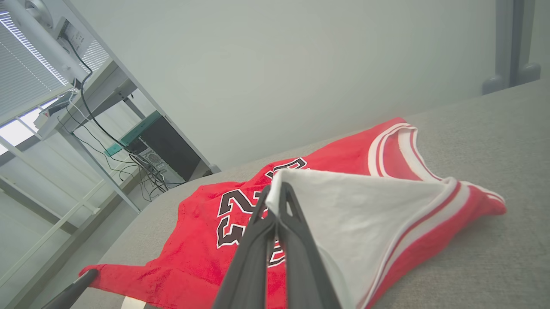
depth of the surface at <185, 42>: 588 millimeters
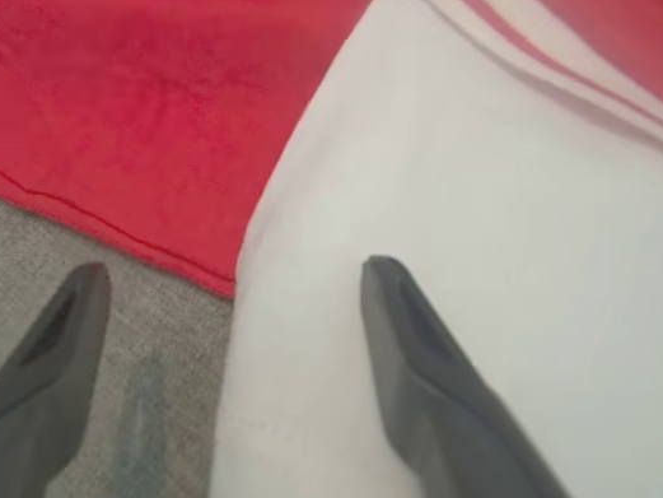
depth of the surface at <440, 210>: 123 millimeters
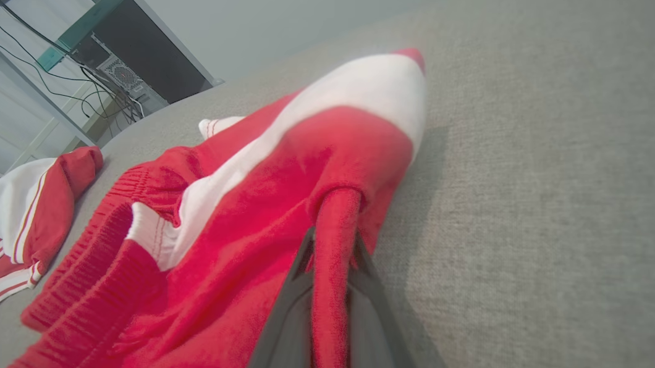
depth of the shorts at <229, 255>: 118 millimeters
